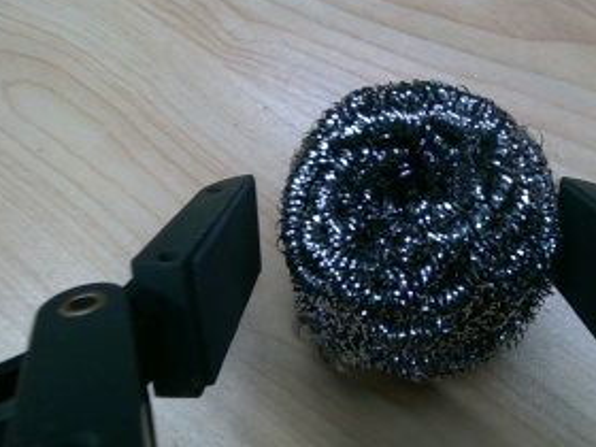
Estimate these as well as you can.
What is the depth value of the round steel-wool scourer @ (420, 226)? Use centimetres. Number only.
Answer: 8
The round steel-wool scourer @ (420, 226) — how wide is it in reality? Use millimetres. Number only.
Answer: 48
